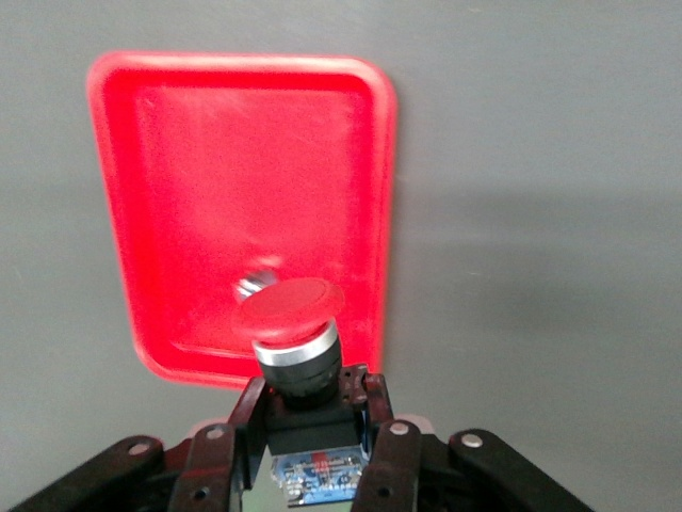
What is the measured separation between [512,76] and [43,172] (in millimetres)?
457

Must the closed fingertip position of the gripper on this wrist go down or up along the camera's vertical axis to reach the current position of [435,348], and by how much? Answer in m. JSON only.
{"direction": "down", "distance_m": 0.029}

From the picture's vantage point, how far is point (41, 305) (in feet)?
1.588

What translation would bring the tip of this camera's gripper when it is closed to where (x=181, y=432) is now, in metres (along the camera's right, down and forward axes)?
(-0.199, 0.159, 0.363)

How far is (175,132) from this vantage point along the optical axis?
38.5 centimetres

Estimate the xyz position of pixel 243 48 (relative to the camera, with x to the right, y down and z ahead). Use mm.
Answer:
(-86, -181, 351)

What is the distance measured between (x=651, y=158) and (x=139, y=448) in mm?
405

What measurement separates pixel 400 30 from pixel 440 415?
0.386 metres

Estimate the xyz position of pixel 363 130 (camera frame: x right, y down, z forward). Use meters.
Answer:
(0.017, -0.113, 0.359)

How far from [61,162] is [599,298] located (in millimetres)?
544

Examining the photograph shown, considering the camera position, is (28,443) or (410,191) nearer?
(410,191)

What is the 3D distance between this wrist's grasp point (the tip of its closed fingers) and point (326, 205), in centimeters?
25.3

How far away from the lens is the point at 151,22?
354 mm

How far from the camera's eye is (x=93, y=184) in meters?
0.417

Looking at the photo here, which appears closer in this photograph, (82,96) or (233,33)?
(233,33)

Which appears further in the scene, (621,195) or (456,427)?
(456,427)

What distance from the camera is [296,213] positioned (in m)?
0.398

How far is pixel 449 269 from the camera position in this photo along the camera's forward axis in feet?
1.305

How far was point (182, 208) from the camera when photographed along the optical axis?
0.412 metres

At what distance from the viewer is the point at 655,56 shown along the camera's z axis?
310 millimetres

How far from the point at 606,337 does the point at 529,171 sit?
0.610 feet

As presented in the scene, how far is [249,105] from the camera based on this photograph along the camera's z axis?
0.366m

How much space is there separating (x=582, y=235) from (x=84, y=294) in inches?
20.66

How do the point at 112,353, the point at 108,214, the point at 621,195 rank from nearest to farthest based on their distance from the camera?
the point at 621,195 → the point at 108,214 → the point at 112,353

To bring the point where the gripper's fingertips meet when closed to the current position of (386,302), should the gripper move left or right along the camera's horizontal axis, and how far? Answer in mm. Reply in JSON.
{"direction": "right", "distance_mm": 53}

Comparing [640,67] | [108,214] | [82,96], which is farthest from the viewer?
[108,214]

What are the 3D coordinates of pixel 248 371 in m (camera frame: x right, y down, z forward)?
(-0.107, 0.124, 0.461)
